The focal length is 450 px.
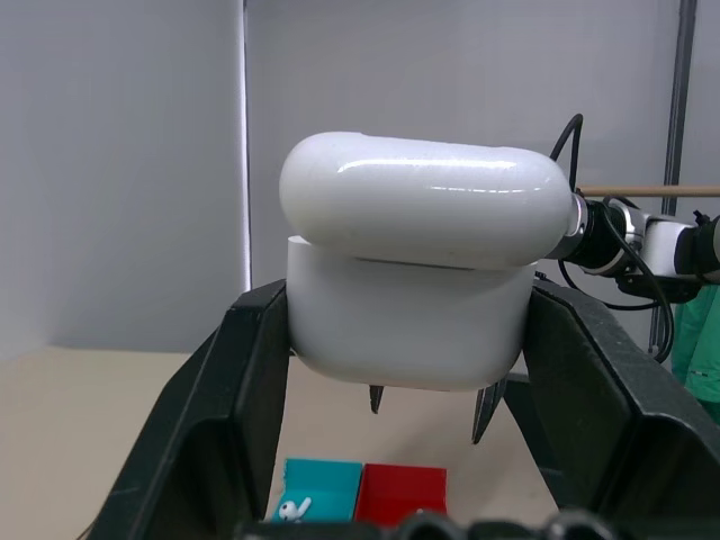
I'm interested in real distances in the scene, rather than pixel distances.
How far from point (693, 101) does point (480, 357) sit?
1206 mm

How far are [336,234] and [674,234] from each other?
41.4 cm

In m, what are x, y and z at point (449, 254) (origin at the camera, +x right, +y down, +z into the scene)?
(0.015, -0.003, 0.077)

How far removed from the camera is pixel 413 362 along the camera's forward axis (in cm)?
8.9

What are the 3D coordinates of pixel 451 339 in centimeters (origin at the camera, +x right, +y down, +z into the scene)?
(1.8, 1.3, 8.8)

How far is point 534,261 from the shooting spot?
0.274ft

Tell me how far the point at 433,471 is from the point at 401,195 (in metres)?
0.352

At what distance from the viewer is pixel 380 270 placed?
3.36 inches

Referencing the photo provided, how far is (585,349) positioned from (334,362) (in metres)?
0.047

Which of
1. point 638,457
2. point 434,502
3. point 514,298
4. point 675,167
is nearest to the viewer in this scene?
point 638,457

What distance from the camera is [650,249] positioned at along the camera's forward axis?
1.274 ft

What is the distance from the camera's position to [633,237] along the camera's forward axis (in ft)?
1.272

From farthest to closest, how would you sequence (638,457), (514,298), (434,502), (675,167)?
(675,167), (434,502), (514,298), (638,457)

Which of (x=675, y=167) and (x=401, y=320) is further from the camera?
(x=675, y=167)

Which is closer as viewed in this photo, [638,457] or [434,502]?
[638,457]

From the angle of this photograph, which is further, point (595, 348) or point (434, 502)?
point (434, 502)

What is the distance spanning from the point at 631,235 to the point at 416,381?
0.377m

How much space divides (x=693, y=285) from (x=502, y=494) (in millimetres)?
246

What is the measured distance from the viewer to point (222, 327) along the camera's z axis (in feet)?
0.248

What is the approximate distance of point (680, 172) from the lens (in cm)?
100.6

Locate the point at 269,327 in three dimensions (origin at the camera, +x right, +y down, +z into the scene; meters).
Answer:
(-0.017, 0.010, 0.080)

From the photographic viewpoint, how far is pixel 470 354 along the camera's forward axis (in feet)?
0.290

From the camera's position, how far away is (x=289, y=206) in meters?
0.076
